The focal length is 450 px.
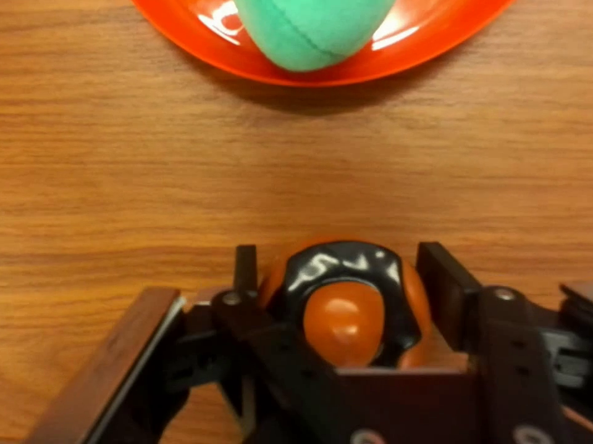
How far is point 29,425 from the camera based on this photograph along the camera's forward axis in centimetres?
21.2

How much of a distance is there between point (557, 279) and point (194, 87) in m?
0.175

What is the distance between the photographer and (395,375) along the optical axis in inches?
3.84

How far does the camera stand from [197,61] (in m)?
0.197

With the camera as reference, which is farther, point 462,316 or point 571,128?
point 571,128

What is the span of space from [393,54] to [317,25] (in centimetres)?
5.3

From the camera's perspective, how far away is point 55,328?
209 millimetres

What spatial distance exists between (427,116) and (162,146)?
4.54 inches

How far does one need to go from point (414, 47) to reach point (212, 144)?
0.092 metres

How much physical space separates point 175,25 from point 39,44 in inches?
2.77

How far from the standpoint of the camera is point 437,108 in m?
0.195

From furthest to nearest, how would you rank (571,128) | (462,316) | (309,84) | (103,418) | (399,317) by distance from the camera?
(571,128)
(309,84)
(399,317)
(462,316)
(103,418)

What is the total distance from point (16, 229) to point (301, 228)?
0.443ft

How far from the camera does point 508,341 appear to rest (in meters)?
0.102

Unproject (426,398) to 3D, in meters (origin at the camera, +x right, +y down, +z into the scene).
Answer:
(0.025, 0.035, 0.091)

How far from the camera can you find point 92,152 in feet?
0.662

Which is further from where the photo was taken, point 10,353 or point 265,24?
point 10,353

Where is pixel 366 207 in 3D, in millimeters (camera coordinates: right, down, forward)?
(30, -6, 199)

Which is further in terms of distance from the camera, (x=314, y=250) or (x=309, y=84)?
(x=309, y=84)

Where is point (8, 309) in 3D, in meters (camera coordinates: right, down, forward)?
(-0.139, 0.042, 0.209)

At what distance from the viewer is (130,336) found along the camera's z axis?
101 mm

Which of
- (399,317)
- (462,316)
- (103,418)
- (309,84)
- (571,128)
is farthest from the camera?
(571,128)

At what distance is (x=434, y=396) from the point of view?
0.092 meters
